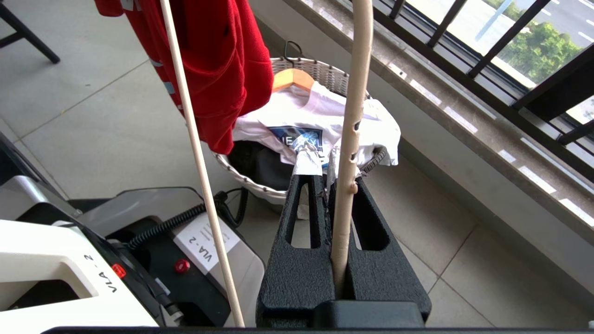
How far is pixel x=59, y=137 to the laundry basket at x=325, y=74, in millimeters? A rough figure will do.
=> approx. 861 millimetres
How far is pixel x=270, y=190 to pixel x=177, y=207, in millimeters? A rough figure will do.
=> approx. 214 millimetres
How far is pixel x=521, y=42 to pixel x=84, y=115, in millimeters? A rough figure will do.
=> approx. 1252 millimetres
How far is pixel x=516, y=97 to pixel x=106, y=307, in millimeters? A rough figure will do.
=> approx. 916 millimetres
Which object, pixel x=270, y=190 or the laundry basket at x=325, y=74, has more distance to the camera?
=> the laundry basket at x=325, y=74
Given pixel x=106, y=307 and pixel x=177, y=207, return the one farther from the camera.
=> pixel x=177, y=207
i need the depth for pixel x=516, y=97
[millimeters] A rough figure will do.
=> approx. 743 millimetres
